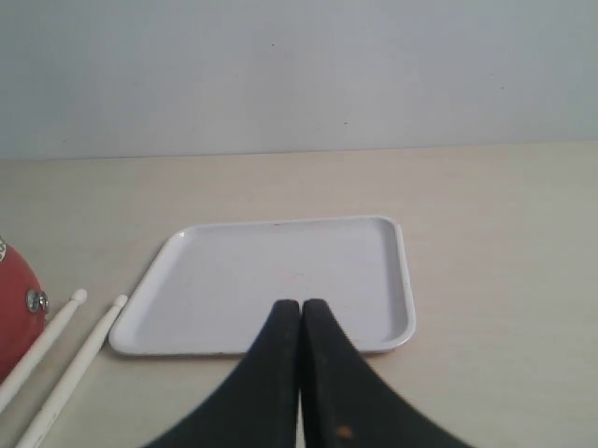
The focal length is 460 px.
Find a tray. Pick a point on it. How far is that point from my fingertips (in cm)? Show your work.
Where the fingertips would meet: at (303, 334), depth ~ 12.0 cm
Tray: at (202, 301), depth ~ 43.7 cm
Ahead = object depth - fingertip depth = 43.7 - 12.0 = 31.7 cm
Right of the fingertips ~ -9.1 cm
Down from the fingertips ~ 5.7 cm
Distance = sqrt(ahead**2 + right**2 + down**2) = sqrt(31.7**2 + (-9.1)**2 + 5.7**2) = 33.5 cm
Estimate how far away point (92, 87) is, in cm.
74.5
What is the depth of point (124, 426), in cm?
33.2
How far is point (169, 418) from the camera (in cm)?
33.3
